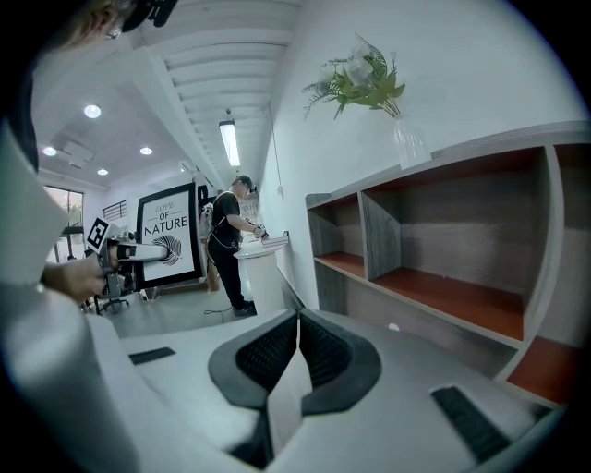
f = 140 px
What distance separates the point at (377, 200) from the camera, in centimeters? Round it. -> 29 centimeters
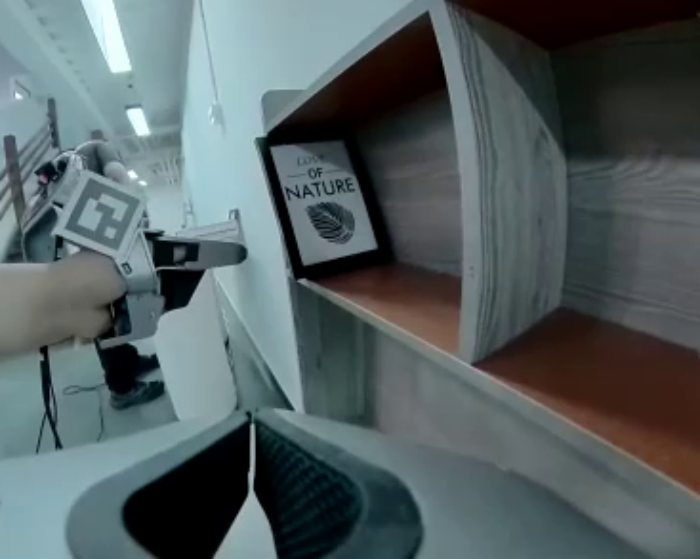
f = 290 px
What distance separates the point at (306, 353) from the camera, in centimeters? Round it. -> 49 centimeters
